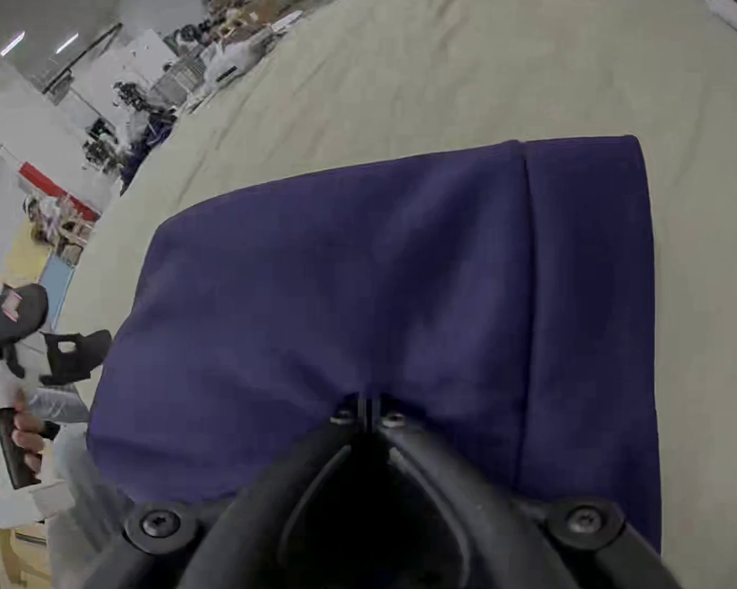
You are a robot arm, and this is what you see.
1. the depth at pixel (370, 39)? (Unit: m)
~0.313 metres
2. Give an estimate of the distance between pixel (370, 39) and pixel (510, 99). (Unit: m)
~0.273 metres
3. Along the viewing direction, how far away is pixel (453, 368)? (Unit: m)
~0.113 metres
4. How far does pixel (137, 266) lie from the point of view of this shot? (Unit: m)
~0.362 metres
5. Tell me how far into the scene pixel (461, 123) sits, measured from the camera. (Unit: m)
~0.179 metres
